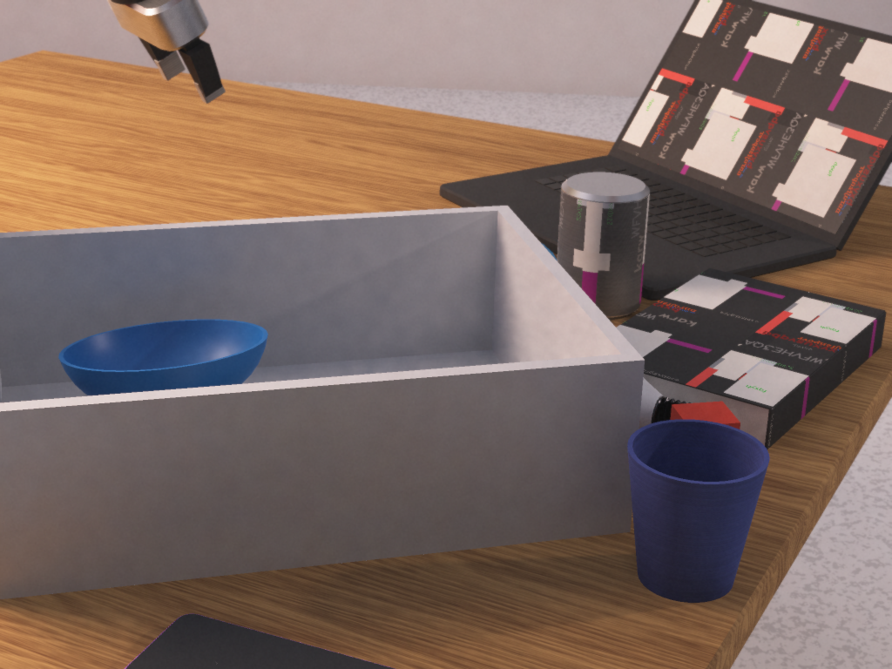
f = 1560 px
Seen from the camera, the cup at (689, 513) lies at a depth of 0.883 meters.
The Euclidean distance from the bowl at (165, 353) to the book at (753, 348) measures 0.441 meters.
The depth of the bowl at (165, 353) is 1.114 meters.
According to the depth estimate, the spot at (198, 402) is 0.882 meters from the camera.
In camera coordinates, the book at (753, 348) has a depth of 1.187 meters.
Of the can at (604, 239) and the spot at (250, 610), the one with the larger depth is the can at (604, 239).
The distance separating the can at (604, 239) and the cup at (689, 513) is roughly 0.437 meters.
